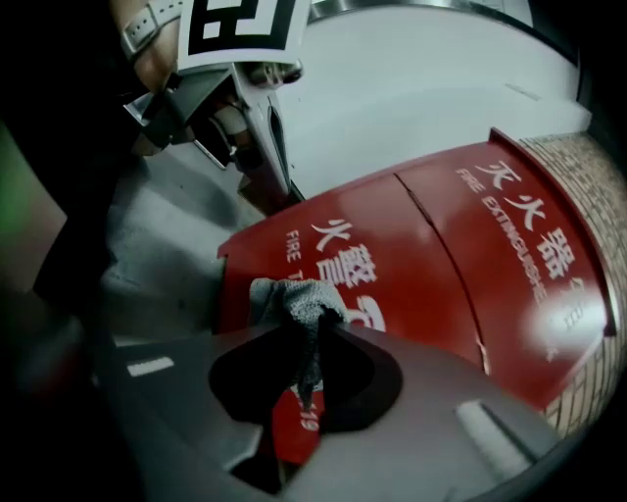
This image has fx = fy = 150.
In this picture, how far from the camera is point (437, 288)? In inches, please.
Its depth is about 4.1 inches.
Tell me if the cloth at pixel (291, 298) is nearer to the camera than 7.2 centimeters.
No.
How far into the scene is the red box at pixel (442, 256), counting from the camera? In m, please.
That's 0.112 meters.
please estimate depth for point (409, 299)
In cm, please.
It's about 11.2 centimeters away.
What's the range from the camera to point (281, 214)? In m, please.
Somewhere near 0.239 meters.
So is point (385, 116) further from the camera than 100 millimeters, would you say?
Yes.
